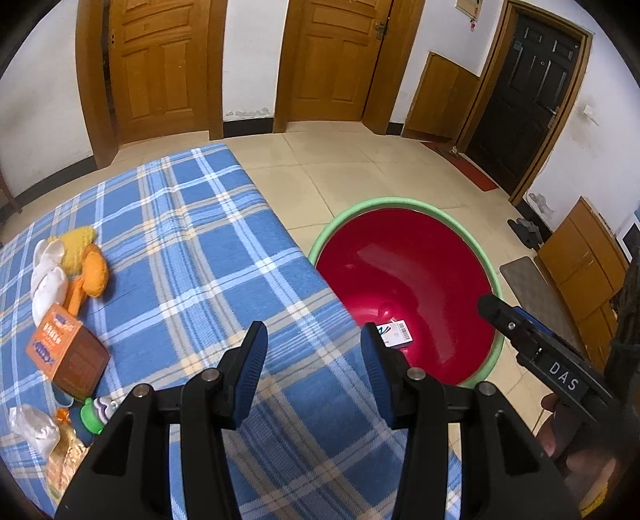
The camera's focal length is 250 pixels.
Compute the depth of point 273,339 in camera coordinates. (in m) 0.159
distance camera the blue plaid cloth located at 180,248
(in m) 0.192
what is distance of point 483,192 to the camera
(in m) 1.616
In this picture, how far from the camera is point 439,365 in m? 0.312
